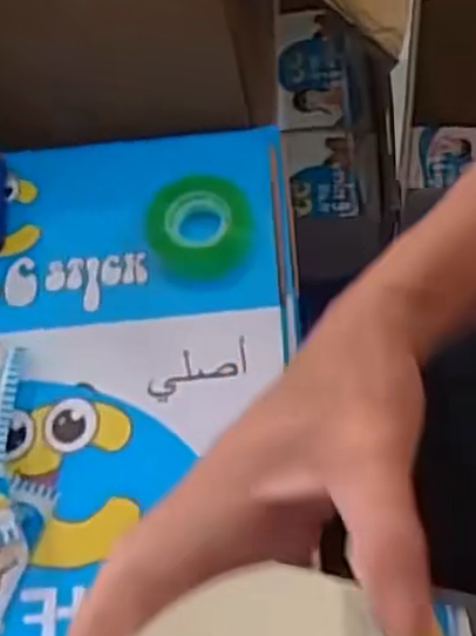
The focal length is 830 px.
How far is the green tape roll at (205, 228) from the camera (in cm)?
44.3
